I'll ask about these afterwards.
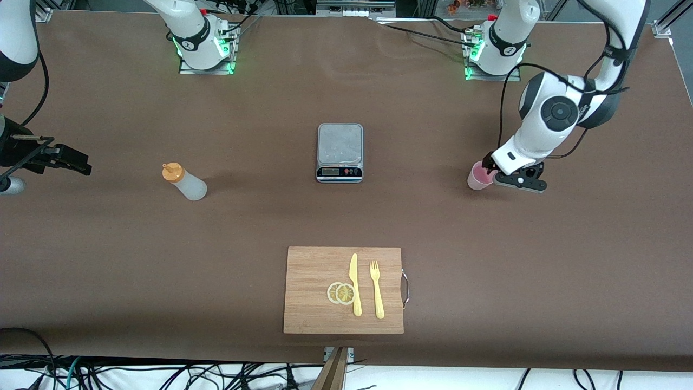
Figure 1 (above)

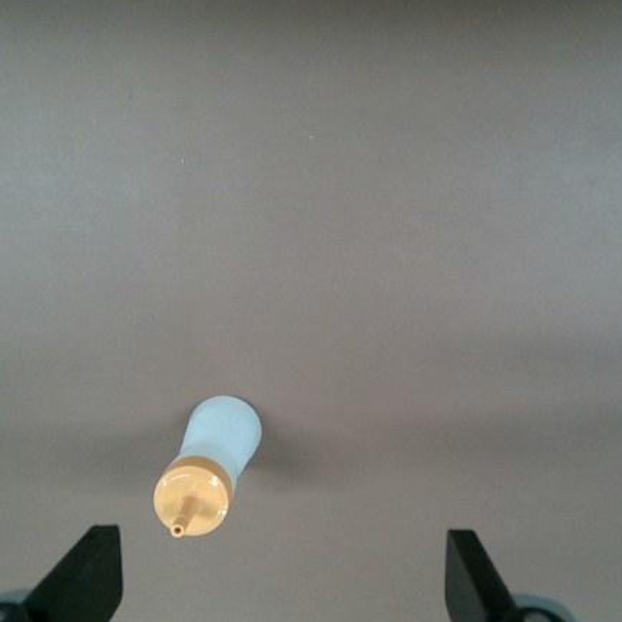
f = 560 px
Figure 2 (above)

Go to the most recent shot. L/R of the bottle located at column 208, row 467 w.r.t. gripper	left
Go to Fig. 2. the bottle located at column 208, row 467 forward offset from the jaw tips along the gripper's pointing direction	22.0 cm
